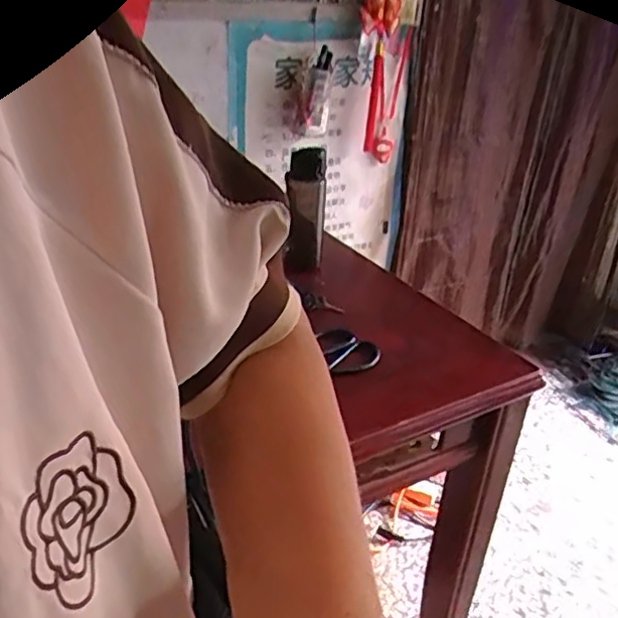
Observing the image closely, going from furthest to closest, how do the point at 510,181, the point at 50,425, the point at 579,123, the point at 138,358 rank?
the point at 510,181, the point at 579,123, the point at 138,358, the point at 50,425

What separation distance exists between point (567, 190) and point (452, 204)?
288 millimetres

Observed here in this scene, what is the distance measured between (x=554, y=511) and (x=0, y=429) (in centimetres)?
163.9

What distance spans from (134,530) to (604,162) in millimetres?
1557

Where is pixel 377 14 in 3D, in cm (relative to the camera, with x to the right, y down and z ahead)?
(13.7, -58.7, 122.8)

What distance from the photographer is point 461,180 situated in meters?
1.592

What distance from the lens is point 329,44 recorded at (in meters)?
1.258

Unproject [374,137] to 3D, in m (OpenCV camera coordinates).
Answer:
(0.148, -0.385, 1.383)

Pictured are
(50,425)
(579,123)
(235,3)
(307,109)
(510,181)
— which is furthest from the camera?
(510,181)

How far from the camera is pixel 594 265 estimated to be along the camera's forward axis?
5.952ft

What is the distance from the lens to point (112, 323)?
0.728 ft

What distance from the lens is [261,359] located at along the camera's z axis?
0.982 ft

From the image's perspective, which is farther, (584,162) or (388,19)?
(584,162)

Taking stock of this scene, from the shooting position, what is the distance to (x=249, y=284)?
26.5 centimetres

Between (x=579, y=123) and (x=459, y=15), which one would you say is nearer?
(x=459, y=15)

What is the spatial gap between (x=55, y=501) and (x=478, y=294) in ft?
5.233

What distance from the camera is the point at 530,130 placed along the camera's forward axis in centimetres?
148.2

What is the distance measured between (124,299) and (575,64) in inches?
53.55

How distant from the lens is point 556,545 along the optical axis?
1.496 m

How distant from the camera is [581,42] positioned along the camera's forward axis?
129.4 cm

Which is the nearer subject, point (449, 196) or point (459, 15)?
point (459, 15)

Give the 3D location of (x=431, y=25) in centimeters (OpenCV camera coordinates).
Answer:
(26.0, -60.2, 130.8)

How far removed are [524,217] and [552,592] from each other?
0.923m
